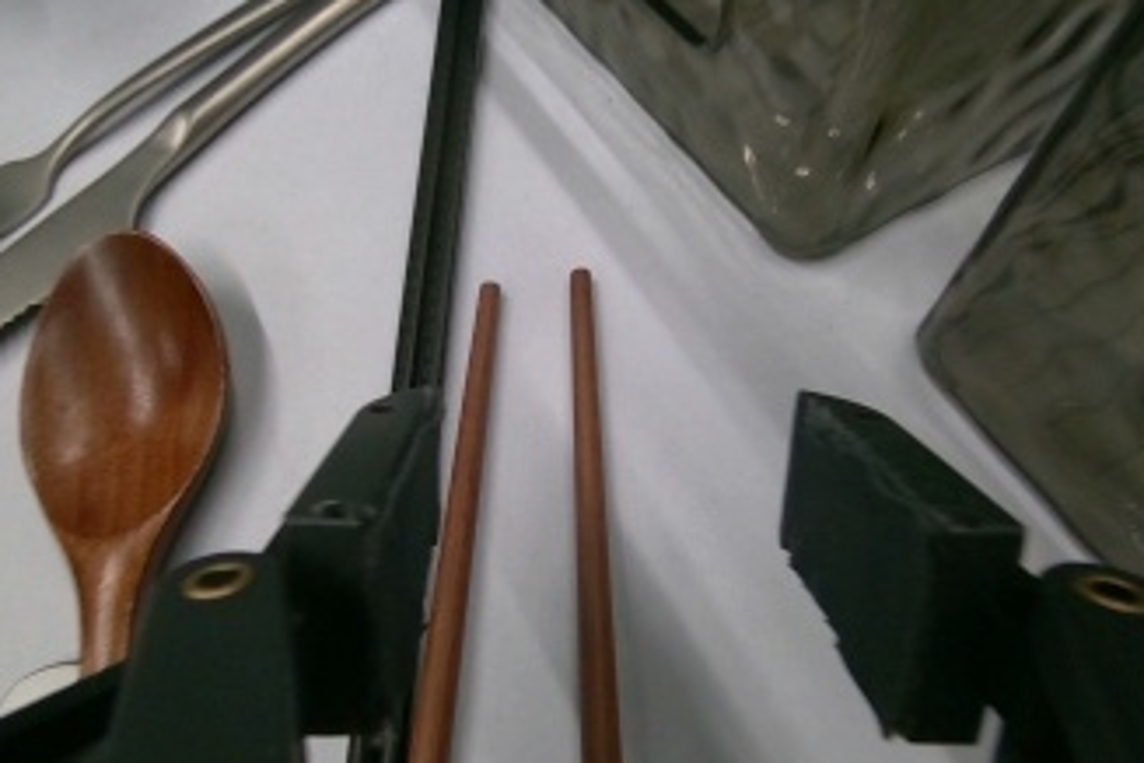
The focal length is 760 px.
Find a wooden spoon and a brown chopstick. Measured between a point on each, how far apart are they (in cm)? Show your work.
Wooden spoon: at (127, 362), depth ≈ 14.4 cm
Brown chopstick: at (592, 554), depth ≈ 13.4 cm
Difference across the image ≈ 9.4 cm
Depth difference = 14.4 − 13.4 = 1.0 cm
Distance = √(difference across the image² + depth difference²) = √(9.4² + 1.0²) = 9.5 cm
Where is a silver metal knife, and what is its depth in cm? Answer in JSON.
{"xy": [5, 288], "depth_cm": 17.1}
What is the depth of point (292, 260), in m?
0.176
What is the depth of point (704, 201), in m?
0.173
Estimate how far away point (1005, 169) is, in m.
0.171
